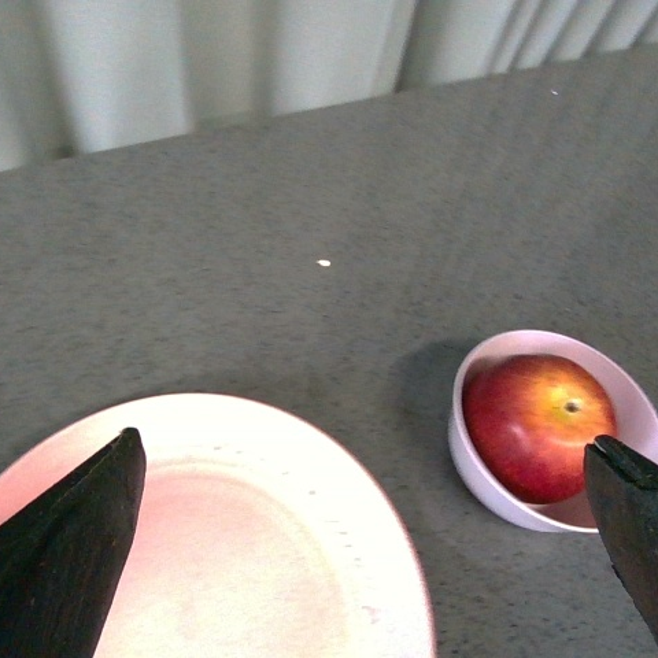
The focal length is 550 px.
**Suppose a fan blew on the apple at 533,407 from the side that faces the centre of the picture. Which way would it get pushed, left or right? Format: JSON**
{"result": "right"}

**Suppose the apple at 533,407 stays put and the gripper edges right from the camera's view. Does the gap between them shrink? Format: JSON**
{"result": "yes"}

